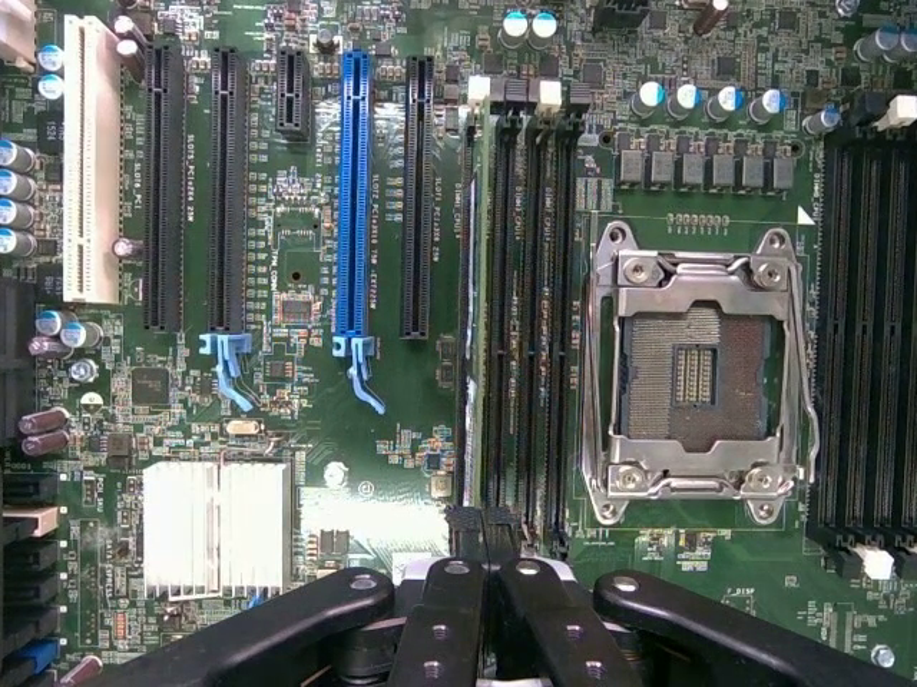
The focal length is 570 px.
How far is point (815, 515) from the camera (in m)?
0.195
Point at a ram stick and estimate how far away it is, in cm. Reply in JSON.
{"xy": [467, 302], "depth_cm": 18.9}
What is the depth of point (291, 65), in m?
0.177
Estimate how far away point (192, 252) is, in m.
0.186
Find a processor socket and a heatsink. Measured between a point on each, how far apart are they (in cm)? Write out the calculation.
Processor socket: at (697, 372), depth ≈ 19.2 cm
Heatsink: at (217, 525), depth ≈ 18.0 cm
Difference in the image plane ≈ 16.6 cm
Depth difference = 19.2 - 18.0 = 1.2 cm
Straight-line distance = √(difference in the image plane² + depth difference²) = √(16.6² + 1.2²) = 16.6 cm
